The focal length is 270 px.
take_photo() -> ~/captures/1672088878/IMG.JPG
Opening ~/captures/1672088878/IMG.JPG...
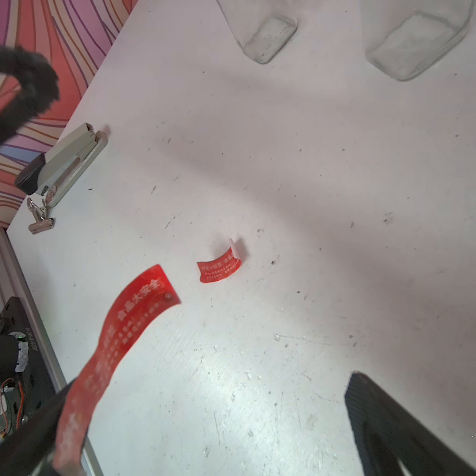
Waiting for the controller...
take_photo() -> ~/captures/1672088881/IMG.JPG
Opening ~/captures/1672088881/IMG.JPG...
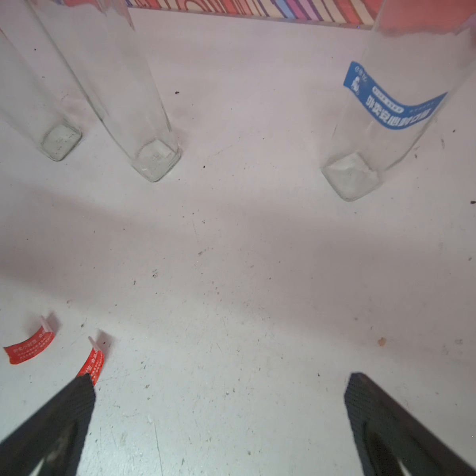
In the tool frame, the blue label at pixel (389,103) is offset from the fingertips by 11.3 centimeters to the right, 8.3 centimeters up and 13.9 centimeters forward.
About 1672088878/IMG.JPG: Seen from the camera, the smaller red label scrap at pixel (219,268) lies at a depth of 24.9 centimeters.
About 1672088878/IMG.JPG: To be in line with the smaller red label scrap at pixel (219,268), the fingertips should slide 0.4 centimeters to the left.
